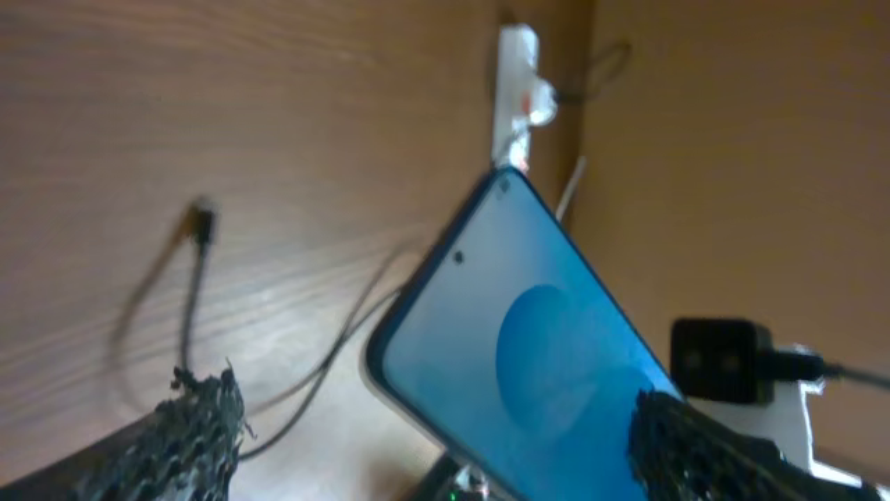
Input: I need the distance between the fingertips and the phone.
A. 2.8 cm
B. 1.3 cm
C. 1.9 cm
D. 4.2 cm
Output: D
